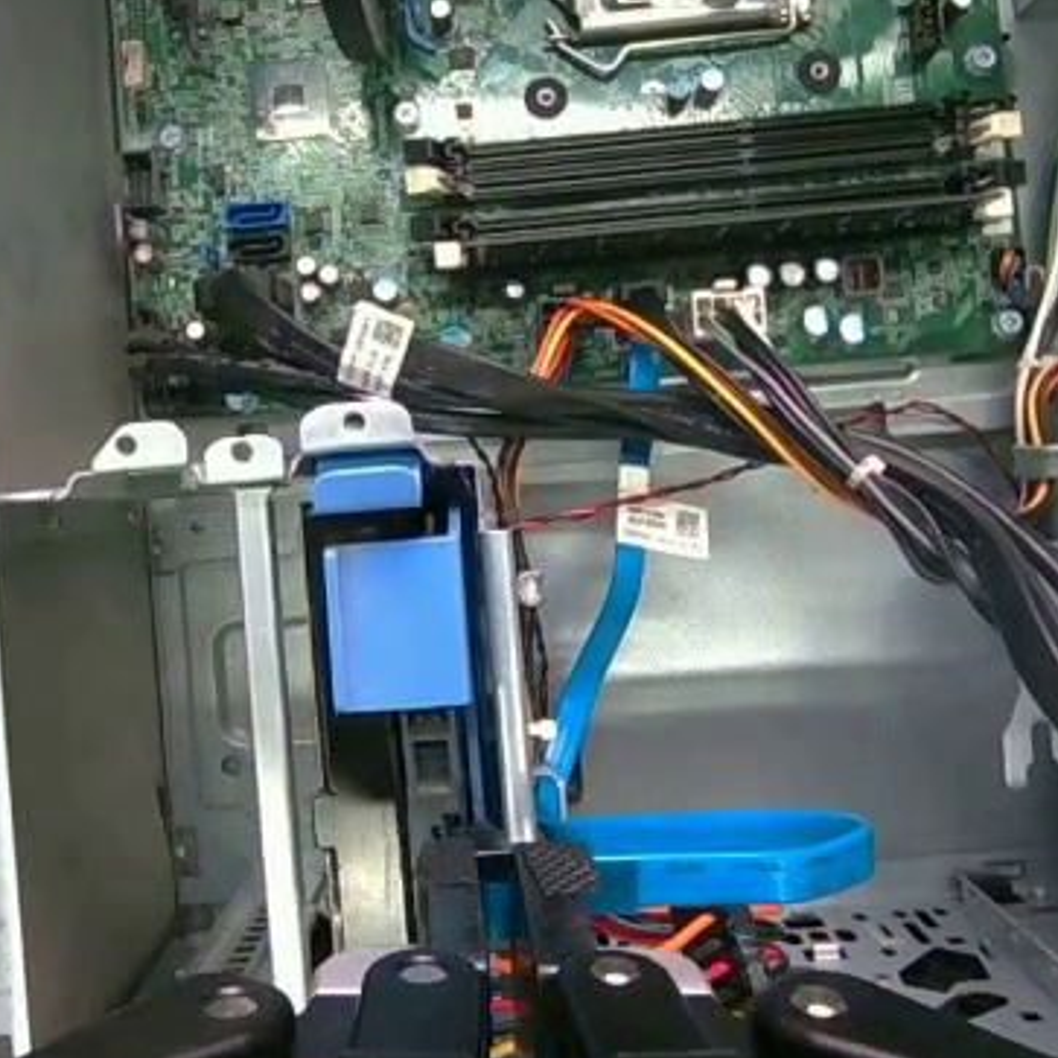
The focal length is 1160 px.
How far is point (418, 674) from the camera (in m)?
0.181
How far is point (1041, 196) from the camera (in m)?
0.320
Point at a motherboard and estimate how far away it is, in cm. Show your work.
Pixel: (505, 27)
Opposite edges: (115, 51), (1004, 51)
Size in the image = 1004 - 115 = 889 px
Real size: about 24.8 cm
Distance = focal length * real size / size in the image = 1160 * 24.8 / 889 = 32.4 cm
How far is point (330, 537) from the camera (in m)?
0.183
